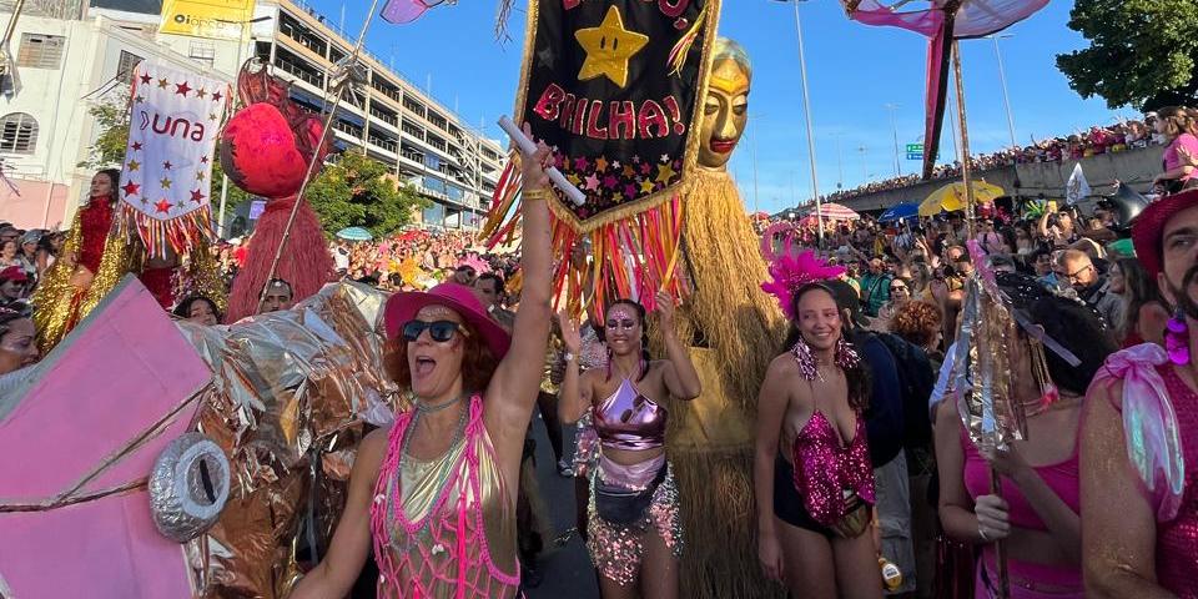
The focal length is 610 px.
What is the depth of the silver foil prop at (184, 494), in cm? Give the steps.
Edges: (189, 432), (188, 541)
True span ≈ 22.0 cm
Span in pixels = √((189 − 188)² + (541 − 432)²) = 109 px
Depth = focal length × true span / span in pixels = 610 × 22.0 / 109 = 123.1 cm
